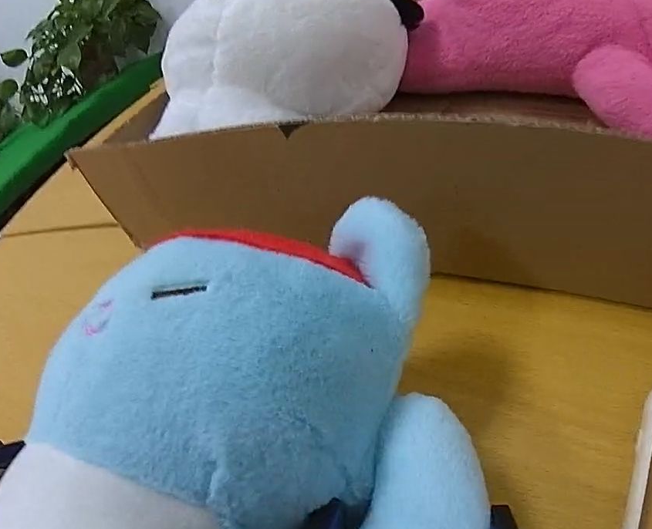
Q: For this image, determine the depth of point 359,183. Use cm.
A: around 18.5 centimetres
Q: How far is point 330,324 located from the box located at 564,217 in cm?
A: around 9.5 centimetres
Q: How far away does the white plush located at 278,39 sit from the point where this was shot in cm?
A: around 24.3 centimetres
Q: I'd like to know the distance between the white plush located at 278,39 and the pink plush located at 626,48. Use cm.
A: around 19.8 centimetres
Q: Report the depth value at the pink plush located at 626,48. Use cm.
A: around 22.4 centimetres
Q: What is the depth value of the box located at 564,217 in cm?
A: around 15.1 centimetres
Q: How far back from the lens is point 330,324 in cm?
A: around 11.1 centimetres
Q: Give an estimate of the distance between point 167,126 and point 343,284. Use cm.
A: around 21.2 centimetres
